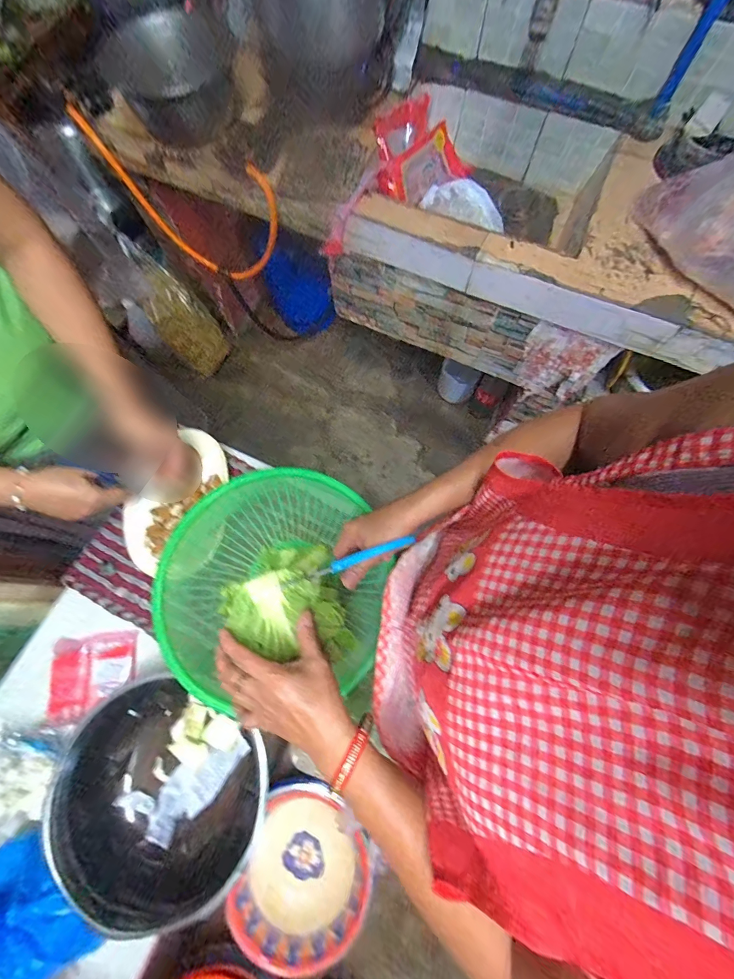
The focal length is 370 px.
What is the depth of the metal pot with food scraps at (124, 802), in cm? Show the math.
Edges: (157, 674), (157, 934)
True size ≈ 36.4 cm
Apparent size = 934 − 674 = 260 px
Depth = focal length × true size ÷ apparent size = 370 × 36.4 ÷ 260 = 51.8 cm
